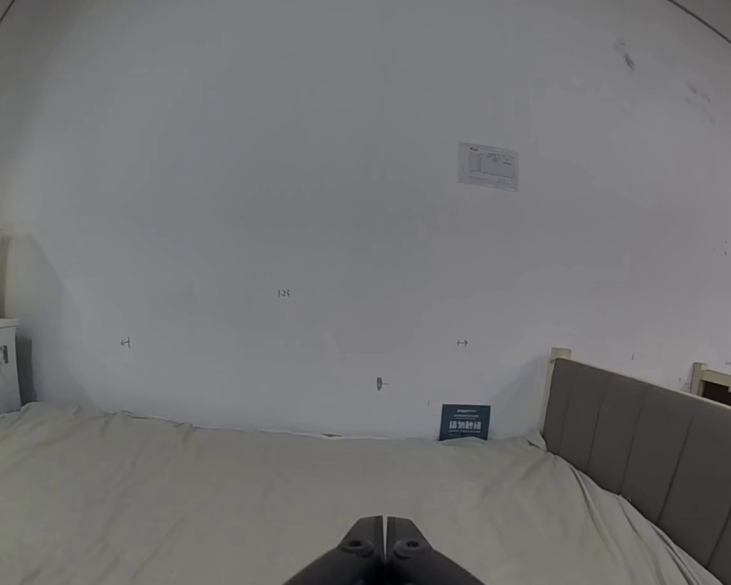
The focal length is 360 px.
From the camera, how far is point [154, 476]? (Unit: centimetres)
roughly 68.4 centimetres
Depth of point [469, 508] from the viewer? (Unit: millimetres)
roughly 633 millimetres
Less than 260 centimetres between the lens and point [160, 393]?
yes
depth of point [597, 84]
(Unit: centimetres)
roughly 121.9 centimetres
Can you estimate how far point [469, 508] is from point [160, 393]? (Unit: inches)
roughly 44.5 inches
